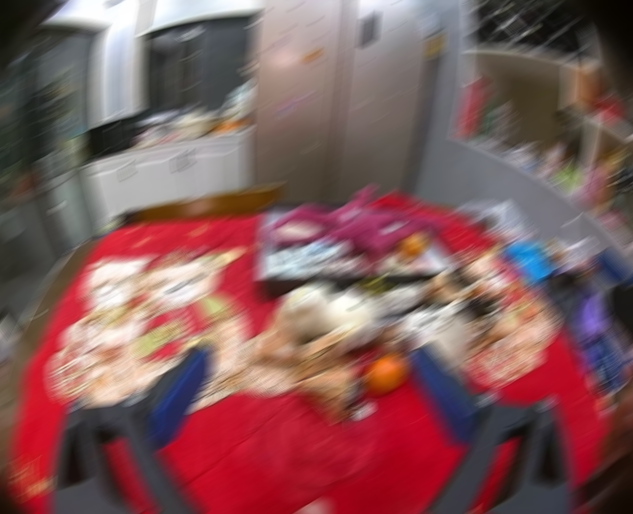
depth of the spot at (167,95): 52.9 inches
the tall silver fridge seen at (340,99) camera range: 37.3 inches
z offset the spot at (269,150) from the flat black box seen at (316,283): 30.8 inches
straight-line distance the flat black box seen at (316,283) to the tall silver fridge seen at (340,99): 42.4 inches
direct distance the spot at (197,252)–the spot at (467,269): 19.5 inches
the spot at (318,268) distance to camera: 13.5 inches
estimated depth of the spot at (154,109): 54.5 inches
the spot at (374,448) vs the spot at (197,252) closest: the spot at (374,448)
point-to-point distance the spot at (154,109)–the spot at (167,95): 6.3 inches
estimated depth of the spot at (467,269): 15.8 inches
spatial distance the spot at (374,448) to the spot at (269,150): 47.8 inches
